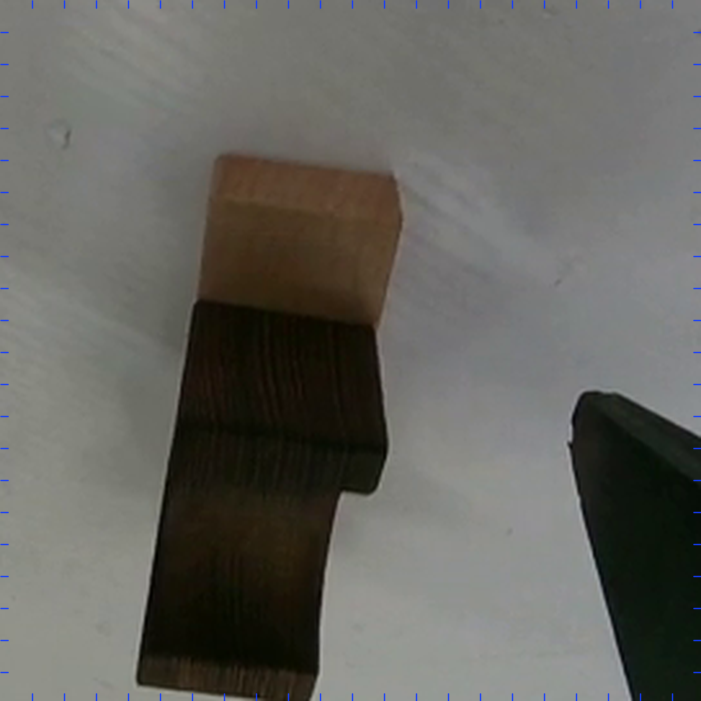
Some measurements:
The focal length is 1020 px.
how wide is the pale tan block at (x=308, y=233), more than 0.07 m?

No

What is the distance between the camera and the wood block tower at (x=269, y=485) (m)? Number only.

0.143

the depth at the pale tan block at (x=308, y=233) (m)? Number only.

0.155

